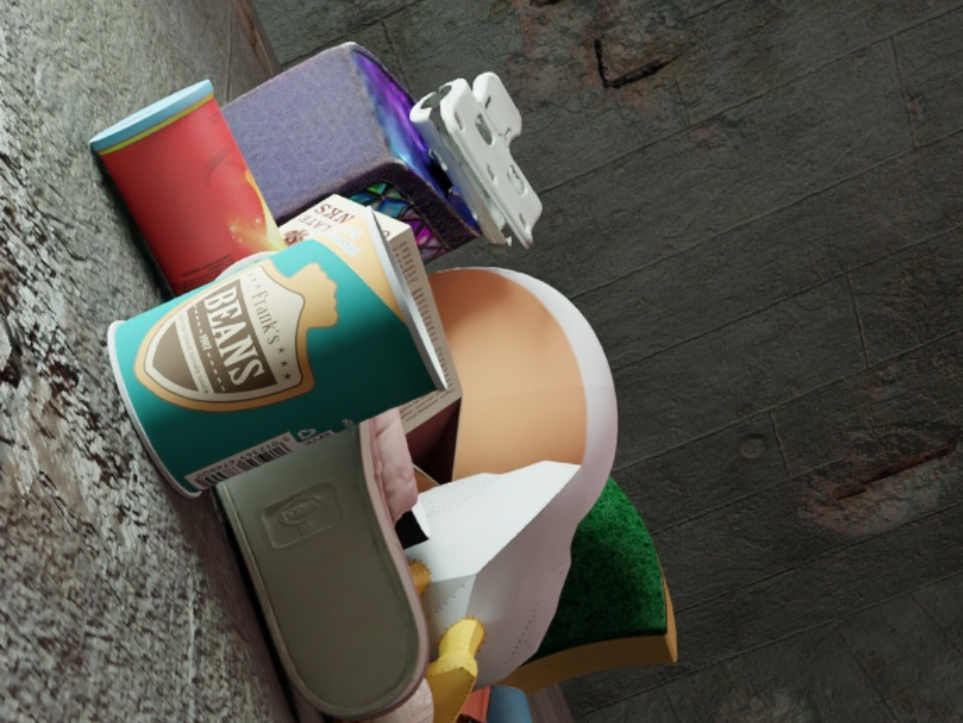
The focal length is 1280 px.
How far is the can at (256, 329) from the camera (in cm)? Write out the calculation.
Edge pixels: (139, 433), (408, 277)
True size ≈ 15.9 cm
Apparent size = √((408 - 139)² + (433 - 277)²) = 311 px
Depth = focal length · true size / apparent size = 1280 · 15.9 / 311 = 65.4 cm
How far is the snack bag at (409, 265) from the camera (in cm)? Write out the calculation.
Edge pixels: (325, 197), (455, 402)
True size ≈ 17.3 cm
Apparent size = √((455 - 325)² + (402 - 197)²) = 243 px
Depth = focal length · true size / apparent size = 1280 · 17.3 / 243 = 91.1 cm
